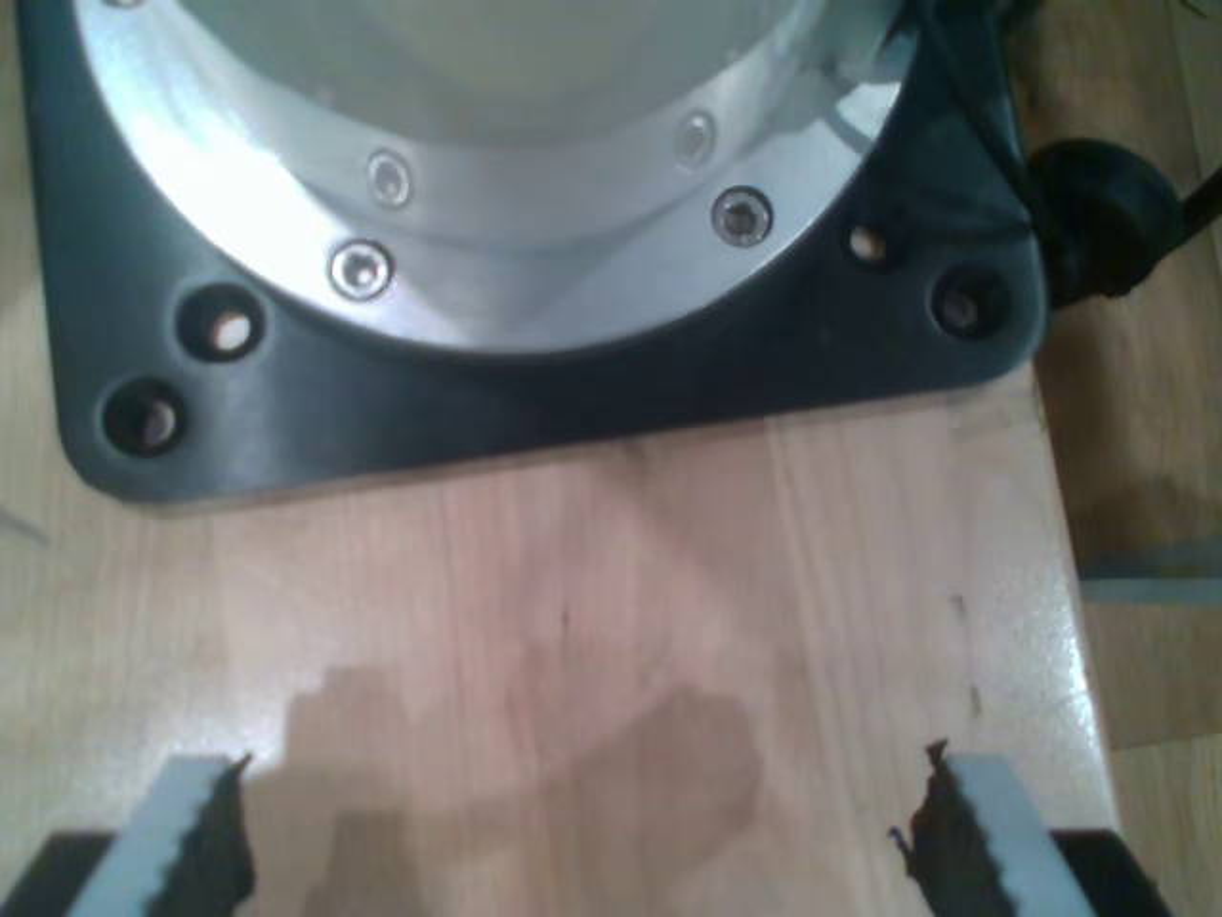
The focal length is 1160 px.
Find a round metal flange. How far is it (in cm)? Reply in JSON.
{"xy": [531, 224], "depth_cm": 12.1}
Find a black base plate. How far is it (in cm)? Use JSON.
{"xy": [329, 402], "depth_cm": 17.2}
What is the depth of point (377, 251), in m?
0.147
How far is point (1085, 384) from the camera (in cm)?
94.2
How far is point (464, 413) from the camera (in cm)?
16.2
